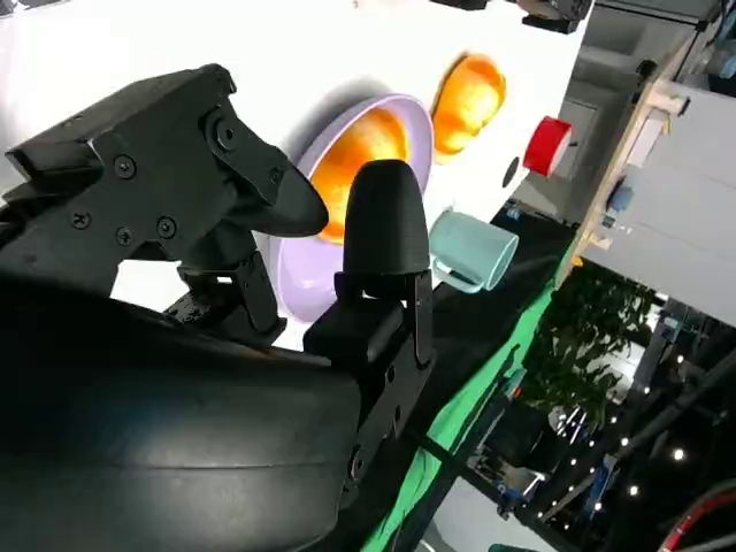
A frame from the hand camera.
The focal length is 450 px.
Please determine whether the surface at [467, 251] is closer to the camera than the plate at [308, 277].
no

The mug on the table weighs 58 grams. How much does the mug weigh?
58 grams

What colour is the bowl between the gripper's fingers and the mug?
The bowl is light purple.

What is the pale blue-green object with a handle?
It is a mug.

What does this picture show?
A black robotic gripper reaches over a white table holding a bowl with an orange-brown item in it, a similar item beside it, a mug and a small round container.

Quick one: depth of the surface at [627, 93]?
Looking through the camera, the surface at [627, 93] is about 6.2 feet away.

